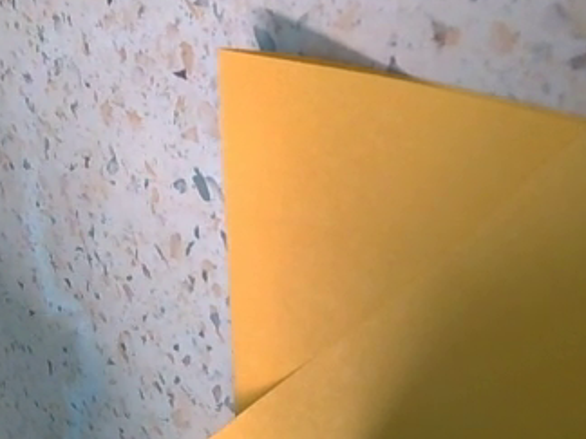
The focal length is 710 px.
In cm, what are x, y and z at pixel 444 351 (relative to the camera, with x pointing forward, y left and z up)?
(7.6, -1.7, -1.4)

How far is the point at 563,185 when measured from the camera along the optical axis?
0.199 ft

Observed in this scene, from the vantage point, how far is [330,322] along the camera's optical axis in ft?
0.293

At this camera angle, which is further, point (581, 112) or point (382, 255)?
point (382, 255)

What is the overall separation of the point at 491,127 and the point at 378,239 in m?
0.020

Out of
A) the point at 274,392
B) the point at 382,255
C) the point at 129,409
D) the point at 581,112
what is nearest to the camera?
the point at 581,112

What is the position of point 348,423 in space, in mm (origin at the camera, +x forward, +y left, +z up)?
(90, -7, -27)

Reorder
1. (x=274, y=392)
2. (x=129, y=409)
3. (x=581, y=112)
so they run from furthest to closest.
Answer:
(x=129, y=409) → (x=274, y=392) → (x=581, y=112)

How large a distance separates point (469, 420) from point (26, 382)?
0.157 metres

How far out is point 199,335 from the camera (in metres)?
0.118

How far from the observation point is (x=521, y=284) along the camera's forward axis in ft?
0.218

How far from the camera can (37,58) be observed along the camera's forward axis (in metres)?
0.141

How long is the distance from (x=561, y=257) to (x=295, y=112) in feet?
0.119

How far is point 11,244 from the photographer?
179mm

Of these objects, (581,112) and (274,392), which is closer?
(581,112)

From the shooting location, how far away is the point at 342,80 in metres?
0.078

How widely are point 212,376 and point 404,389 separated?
0.151 feet

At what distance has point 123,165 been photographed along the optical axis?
0.124 meters

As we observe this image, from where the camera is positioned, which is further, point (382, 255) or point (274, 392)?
point (274, 392)

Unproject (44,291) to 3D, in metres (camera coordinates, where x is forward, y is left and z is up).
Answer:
(0.170, 0.058, -0.017)

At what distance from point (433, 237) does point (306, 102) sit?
0.022m

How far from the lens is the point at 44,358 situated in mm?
182

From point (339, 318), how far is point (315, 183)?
0.017 meters
